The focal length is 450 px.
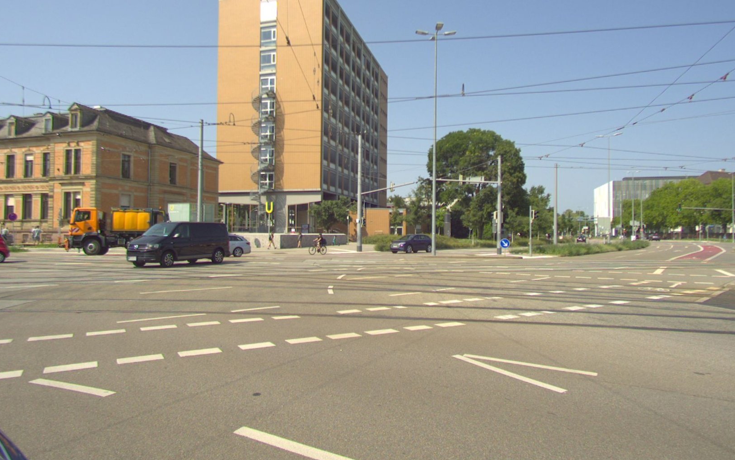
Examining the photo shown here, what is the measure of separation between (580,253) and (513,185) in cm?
3791

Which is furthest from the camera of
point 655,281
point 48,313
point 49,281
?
point 655,281

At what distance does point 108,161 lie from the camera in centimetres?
4404

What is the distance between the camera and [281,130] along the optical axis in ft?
223

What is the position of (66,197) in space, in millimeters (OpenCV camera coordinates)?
(-29990, -3166, 43863)

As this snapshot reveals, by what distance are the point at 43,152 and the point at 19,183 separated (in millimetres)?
4443

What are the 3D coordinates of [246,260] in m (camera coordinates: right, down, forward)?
(-7.06, 1.71, 26.01)

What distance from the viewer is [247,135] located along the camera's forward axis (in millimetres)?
69317

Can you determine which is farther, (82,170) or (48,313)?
(82,170)

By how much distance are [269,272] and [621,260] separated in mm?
23797

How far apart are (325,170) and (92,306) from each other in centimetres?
6050

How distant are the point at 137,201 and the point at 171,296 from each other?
42.2 meters

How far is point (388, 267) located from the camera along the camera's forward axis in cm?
2090

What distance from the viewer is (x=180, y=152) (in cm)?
5238

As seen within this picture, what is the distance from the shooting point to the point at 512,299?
430 inches

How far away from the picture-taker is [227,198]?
232 ft

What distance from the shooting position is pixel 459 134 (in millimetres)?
79471

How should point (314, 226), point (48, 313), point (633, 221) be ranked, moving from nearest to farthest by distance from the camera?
point (48, 313)
point (314, 226)
point (633, 221)

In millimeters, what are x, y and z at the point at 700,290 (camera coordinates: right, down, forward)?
(9359, 1664, 12973)

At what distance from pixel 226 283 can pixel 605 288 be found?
444 inches

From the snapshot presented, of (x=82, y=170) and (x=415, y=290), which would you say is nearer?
(x=415, y=290)

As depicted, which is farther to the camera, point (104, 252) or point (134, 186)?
point (134, 186)

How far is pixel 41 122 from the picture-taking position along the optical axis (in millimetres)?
49303
